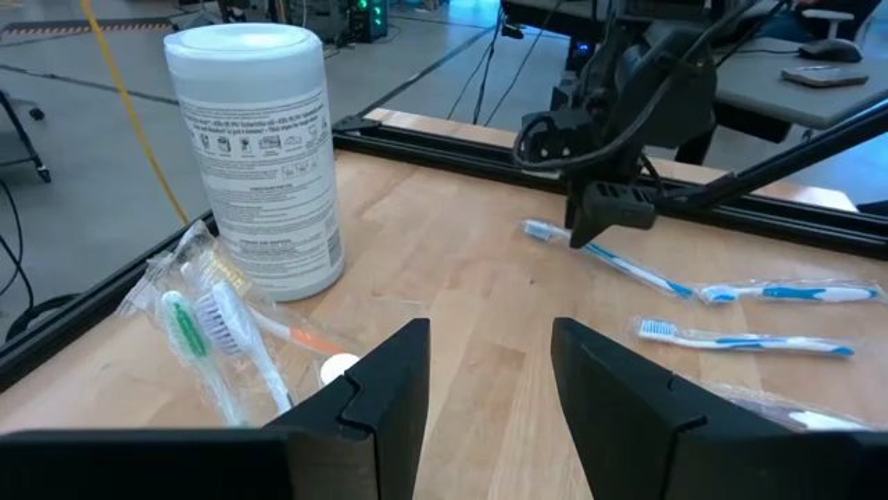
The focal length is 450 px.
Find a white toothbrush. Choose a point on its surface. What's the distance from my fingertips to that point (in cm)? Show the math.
Where the fingertips would meet: at (489, 333), depth ≈ 11.0 cm
White toothbrush: at (658, 331), depth ≈ 38.9 cm
Forward = object depth - fingertip depth = 38.9 - 11.0 = 27.9 cm
Right of the fingertips ≈ 17.3 cm
Down from the fingertips ≈ 4.8 cm
Total distance = √(forward² + right² + down²) = √(27.9² + 17.3² + 4.8²) = 33.2 cm
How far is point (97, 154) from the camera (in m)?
2.44
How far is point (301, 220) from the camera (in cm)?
36.4
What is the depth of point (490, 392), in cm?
34.1
